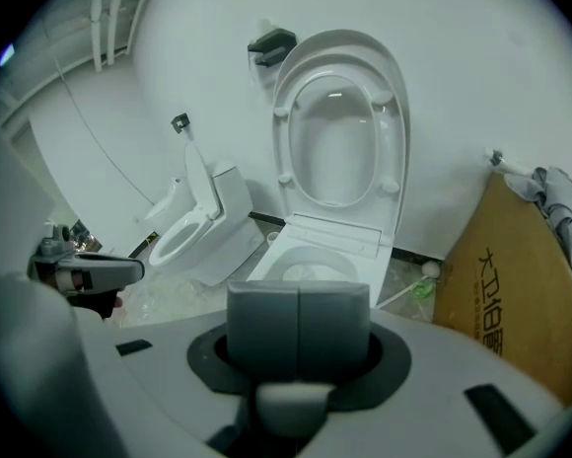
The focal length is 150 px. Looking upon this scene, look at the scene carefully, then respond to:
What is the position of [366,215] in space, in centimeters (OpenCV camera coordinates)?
(22.7, -3.8, 38.6)

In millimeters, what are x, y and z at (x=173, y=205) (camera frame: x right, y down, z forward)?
(-1251, -254, 1438)

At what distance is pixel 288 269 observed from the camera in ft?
1.842

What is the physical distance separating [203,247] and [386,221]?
0.881 metres

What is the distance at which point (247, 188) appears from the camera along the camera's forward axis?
3.005ft

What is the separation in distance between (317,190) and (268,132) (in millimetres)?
517

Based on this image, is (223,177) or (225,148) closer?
(223,177)

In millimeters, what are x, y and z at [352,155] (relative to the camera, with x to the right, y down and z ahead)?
(178, -200, 355)

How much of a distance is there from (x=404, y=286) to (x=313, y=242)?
620 millimetres

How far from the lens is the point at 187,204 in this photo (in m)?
1.556

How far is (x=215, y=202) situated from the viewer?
0.812m

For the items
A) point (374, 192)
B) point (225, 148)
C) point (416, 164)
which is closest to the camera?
point (374, 192)

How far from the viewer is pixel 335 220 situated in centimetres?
45.6

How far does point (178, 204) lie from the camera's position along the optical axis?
1.476 m

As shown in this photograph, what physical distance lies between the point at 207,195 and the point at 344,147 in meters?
0.791

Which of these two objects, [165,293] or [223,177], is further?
[165,293]

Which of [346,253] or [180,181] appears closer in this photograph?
[346,253]

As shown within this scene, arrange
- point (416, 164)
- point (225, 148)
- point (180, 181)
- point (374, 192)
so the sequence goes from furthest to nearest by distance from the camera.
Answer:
1. point (180, 181)
2. point (225, 148)
3. point (416, 164)
4. point (374, 192)

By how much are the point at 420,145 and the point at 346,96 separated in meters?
0.337

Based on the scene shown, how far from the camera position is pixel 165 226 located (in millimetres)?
1411

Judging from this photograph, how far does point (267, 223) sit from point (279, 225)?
138 millimetres

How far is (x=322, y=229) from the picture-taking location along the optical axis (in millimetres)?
474

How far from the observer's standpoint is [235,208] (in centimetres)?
88.7
